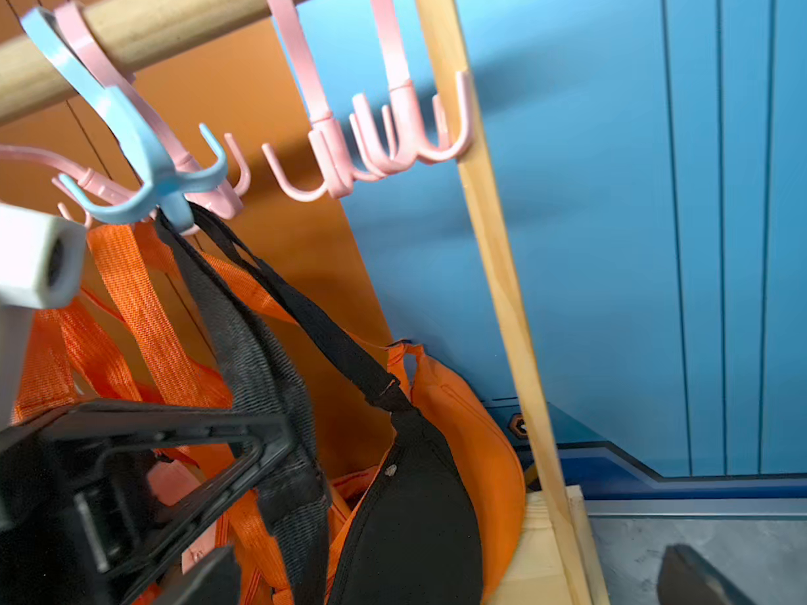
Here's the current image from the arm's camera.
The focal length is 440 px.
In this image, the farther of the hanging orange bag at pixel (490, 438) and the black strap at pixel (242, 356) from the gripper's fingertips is the hanging orange bag.
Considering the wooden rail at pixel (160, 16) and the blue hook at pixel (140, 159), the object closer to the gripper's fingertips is the blue hook.
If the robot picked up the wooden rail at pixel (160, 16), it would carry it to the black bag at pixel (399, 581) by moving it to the right in the frame.
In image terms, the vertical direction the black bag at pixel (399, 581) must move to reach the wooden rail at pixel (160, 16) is up.
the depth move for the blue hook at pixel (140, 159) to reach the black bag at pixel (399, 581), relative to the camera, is farther
